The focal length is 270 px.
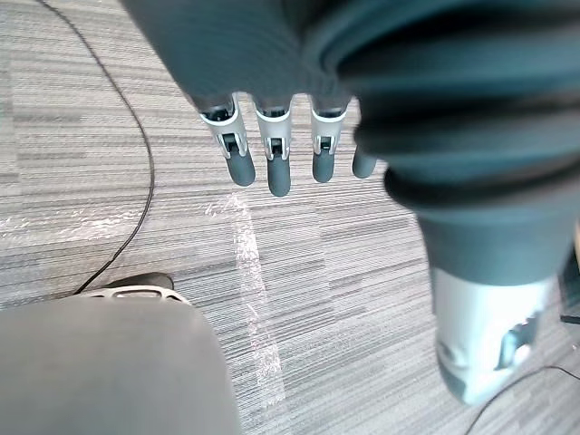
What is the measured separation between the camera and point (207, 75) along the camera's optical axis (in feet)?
0.241

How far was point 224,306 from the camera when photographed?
0.549 metres

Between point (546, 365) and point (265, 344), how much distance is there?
1.165 meters

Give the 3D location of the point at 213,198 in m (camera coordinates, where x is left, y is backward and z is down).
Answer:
(0.174, -0.559, -0.055)

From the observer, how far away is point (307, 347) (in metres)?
0.619

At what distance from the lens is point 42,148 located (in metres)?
0.454

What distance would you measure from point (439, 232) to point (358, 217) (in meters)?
0.666

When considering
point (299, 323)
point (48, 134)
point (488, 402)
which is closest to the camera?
point (48, 134)

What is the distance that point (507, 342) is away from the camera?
68 millimetres

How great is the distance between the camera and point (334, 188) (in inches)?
27.22

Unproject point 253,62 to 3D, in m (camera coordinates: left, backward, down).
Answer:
(0.011, -0.067, -0.040)

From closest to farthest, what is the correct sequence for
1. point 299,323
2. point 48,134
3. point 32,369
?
point 32,369 → point 48,134 → point 299,323

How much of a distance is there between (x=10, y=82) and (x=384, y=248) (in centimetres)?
83.2

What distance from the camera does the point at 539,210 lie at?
0.056m

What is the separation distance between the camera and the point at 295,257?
62.8 cm

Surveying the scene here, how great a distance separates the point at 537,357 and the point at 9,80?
1.679 metres

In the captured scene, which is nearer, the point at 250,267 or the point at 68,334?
the point at 68,334

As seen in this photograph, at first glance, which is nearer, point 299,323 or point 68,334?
point 68,334

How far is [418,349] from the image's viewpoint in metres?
0.763

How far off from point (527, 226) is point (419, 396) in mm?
887

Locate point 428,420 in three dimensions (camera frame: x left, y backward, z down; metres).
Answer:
(-0.362, -0.754, 0.545)

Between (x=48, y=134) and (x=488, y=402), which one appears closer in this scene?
(x=48, y=134)

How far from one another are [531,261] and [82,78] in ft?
2.178
